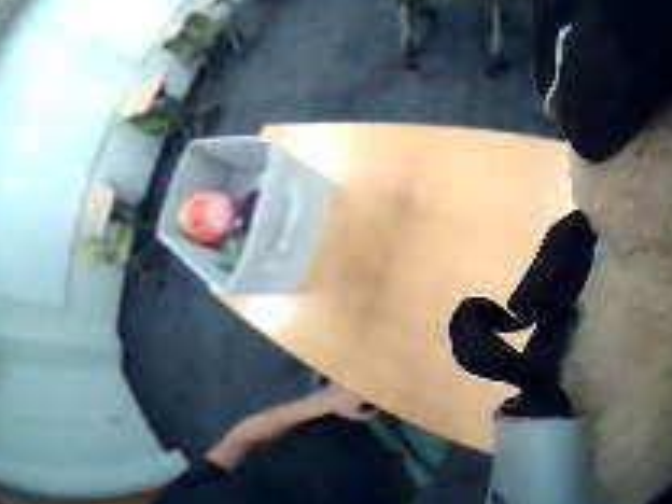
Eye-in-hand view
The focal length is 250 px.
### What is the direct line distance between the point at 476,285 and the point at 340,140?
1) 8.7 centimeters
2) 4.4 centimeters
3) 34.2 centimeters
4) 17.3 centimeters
3)

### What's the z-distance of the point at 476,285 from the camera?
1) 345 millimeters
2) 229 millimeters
1)

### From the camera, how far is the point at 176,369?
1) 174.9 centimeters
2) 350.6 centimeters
1)

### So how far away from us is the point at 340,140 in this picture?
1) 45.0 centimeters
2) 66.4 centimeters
1)

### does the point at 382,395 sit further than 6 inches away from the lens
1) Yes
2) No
1)

